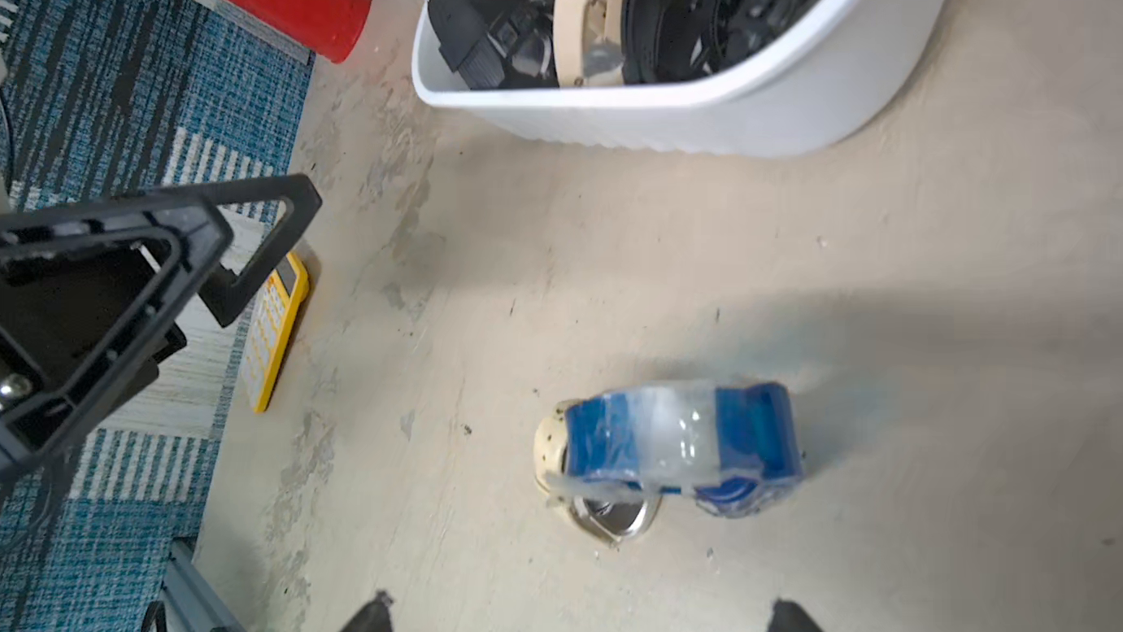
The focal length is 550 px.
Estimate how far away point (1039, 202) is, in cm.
15.0
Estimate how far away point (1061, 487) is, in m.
0.135
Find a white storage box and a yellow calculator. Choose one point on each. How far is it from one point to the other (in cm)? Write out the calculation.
White storage box: pixel (803, 93), depth: about 15.3 cm
Yellow calculator: pixel (283, 294), depth: about 51.3 cm
Offset in the image plane: about 34.1 cm
Depth offset = 51.3 - 15.3 = 36.0 cm
Distance = sqrt(offset in the image plane^2 + depth offset^2) = sqrt(34.1^2 + 36.0^2) = 49.6 cm
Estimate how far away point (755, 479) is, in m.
0.132
